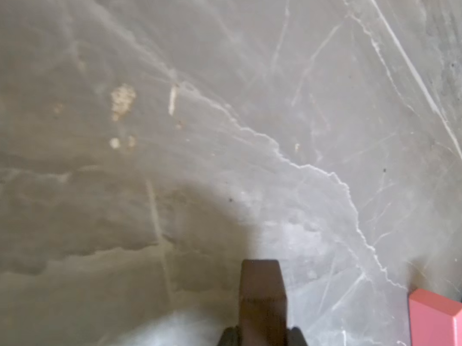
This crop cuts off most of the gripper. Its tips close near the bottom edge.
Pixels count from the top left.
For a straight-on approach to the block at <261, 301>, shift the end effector 0 centimeters right and 2 centimeters up.
